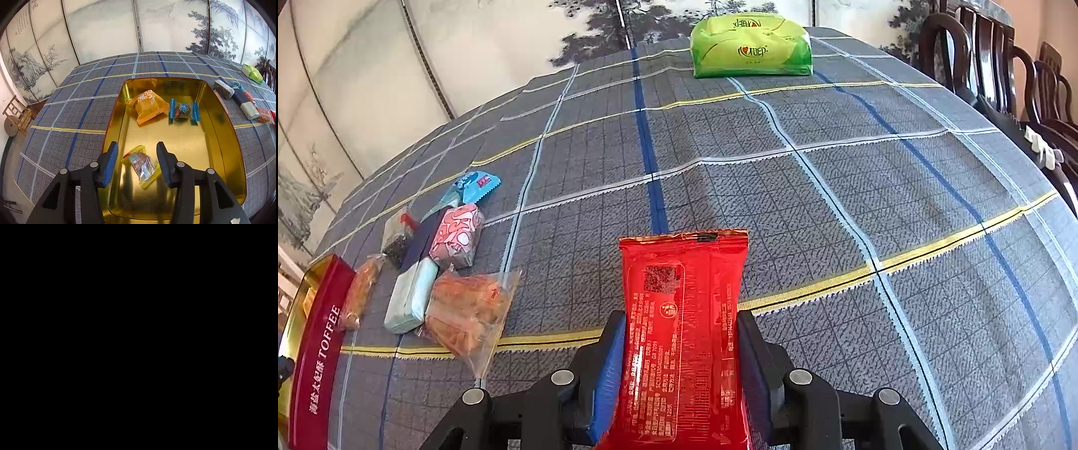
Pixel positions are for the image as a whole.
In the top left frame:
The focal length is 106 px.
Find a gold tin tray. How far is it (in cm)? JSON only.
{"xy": [222, 113], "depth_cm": 13.3}
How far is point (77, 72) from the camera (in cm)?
45.7
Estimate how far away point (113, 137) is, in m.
0.150
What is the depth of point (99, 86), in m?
0.307
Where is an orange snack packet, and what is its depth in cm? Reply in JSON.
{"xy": [148, 106], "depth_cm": 18.4}
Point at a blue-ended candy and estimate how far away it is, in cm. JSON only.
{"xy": [183, 111], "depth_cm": 17.2}
